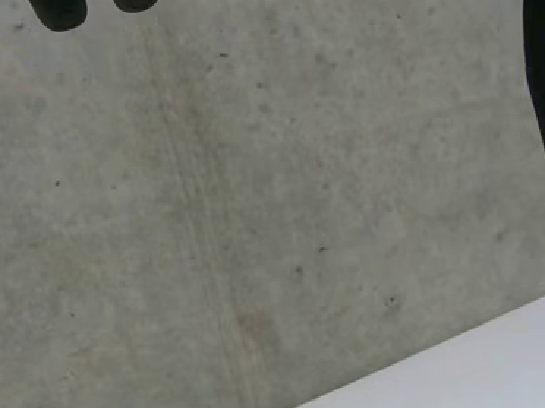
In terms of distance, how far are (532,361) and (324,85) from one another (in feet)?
0.98

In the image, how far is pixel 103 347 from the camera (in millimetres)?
475

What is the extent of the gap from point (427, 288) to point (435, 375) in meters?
0.14

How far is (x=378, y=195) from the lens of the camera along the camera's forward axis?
559 mm

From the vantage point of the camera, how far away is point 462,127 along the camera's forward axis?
0.59 meters

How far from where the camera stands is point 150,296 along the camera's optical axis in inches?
19.19

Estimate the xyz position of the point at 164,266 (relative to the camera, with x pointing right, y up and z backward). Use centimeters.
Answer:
(-8.9, -5.3, -49.1)

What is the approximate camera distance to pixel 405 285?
0.56m

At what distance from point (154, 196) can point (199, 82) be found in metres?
0.10

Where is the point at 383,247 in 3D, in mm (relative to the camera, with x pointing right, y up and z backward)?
(110, -43, -565)

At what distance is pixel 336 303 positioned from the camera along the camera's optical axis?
54.4cm

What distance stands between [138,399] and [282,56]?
1.058ft

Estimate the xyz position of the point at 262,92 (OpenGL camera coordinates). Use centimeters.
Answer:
(-0.8, 10.0, -51.8)

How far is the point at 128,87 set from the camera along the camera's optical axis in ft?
1.56

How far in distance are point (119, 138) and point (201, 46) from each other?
106 mm

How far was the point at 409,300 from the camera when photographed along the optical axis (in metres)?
0.56

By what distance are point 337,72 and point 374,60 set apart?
1.68 inches

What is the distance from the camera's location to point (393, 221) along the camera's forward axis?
0.57m
